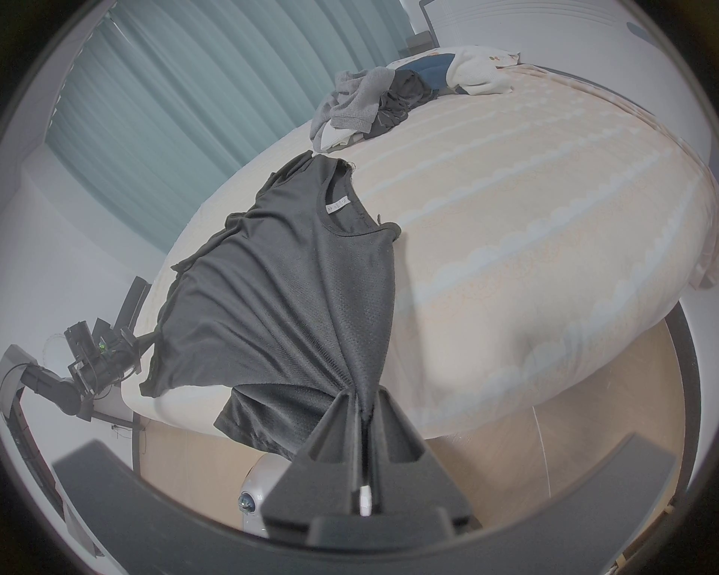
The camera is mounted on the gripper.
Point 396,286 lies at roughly 6 inches from the camera.
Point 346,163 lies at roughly 11 inches from the camera.
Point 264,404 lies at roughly 5 inches from the camera.
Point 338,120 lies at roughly 12 inches from the camera.
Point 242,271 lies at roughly 9 inches from the camera.
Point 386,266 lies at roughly 5 inches from the camera.
